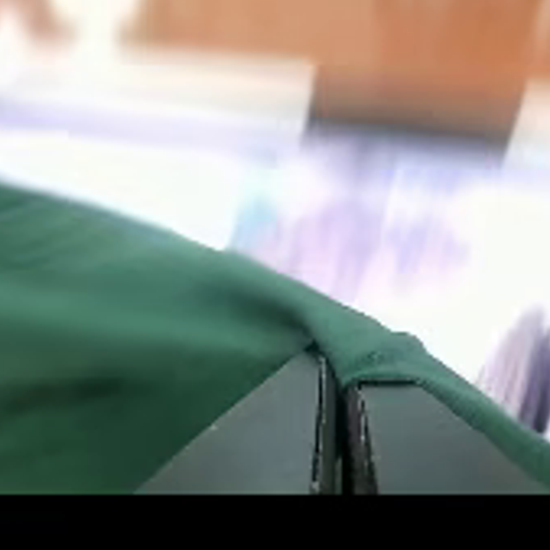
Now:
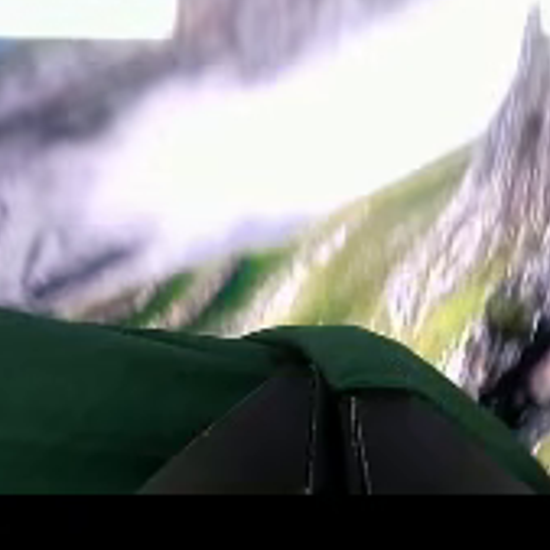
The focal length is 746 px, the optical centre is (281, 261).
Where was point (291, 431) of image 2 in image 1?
on the gripper
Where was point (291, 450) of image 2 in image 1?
on the gripper
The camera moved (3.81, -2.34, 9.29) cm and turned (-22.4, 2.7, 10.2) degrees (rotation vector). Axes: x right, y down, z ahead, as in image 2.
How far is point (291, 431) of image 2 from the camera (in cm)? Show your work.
In image 1: it moves with the camera, so can't triangulate
Depth ~ 12.6 cm
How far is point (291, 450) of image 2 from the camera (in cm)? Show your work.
In image 1: it moves with the camera, so can't triangulate
Depth ~ 12.1 cm
